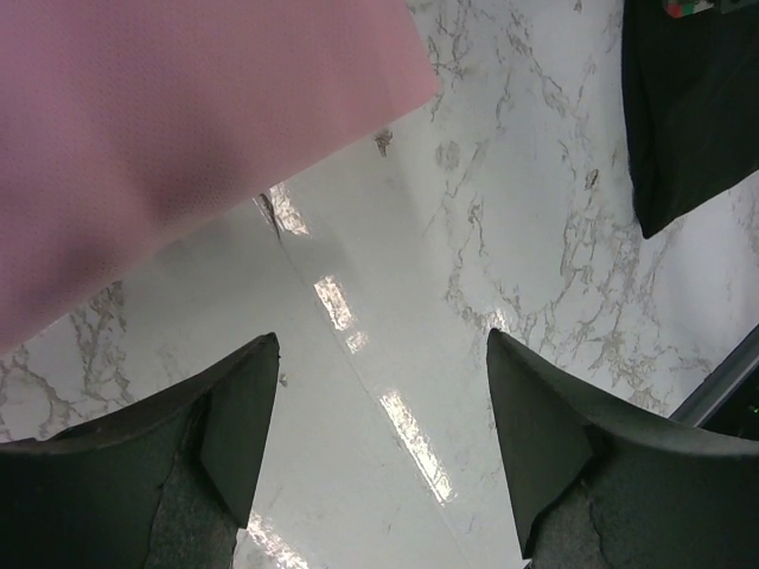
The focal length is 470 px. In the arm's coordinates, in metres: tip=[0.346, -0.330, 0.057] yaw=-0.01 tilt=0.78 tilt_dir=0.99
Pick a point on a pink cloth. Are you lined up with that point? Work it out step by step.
Pink cloth: pixel (151, 113)
Going straight down, the gripper lands at: (327, 308)
Error right in the picture: about -0.059 m
Error up in the picture: about 0.068 m
Picture right, in the arm's axes = (cos(yaw), sin(yaw)) = (cos(-0.01), sin(-0.01)) = (1.000, -0.010)
Picture up, in the arm's axes = (-sin(yaw), cos(yaw)) = (0.010, 1.000)
Move = error right * picture right + error up * picture up = -0.059 * (1.000, -0.010) + 0.068 * (0.010, 1.000) = (-0.058, 0.069) m
Goal = tip + move = (0.346, -0.330) + (-0.058, 0.069) = (0.288, -0.261) m
Length of the move = sqrt((-0.058)^2 + 0.069^2) = 0.090 m
Lined up (within 0.02 m)? 0.090 >= 0.02, so no
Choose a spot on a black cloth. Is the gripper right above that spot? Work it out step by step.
Black cloth: pixel (691, 65)
Going straight down, the gripper lands at: (327, 308)
Error right in the picture: about 0.193 m
Error up in the picture: about 0.106 m
Picture right, in the arm's axes = (cos(yaw), sin(yaw)) = (cos(-0.01), sin(-0.01)) = (1.000, -0.010)
Picture up, in the arm's axes = (-sin(yaw), cos(yaw)) = (0.010, 1.000)
Move = error right * picture right + error up * picture up = 0.193 * (1.000, -0.010) + 0.106 * (0.010, 1.000) = (0.194, 0.104) m
Goal = tip + move = (0.346, -0.330) + (0.194, 0.104) = (0.540, -0.226) m
Length of the move = sqrt(0.194^2 + 0.104^2) = 0.220 m
Lined up (within 0.02 m)? 0.220 >= 0.02, so no
